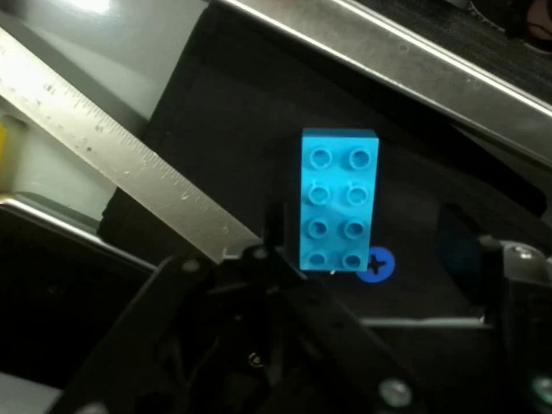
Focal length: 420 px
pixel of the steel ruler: (92, 138)
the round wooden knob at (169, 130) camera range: Not in this picture
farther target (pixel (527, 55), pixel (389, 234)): Pixel (527, 55)
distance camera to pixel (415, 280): 22.5 cm
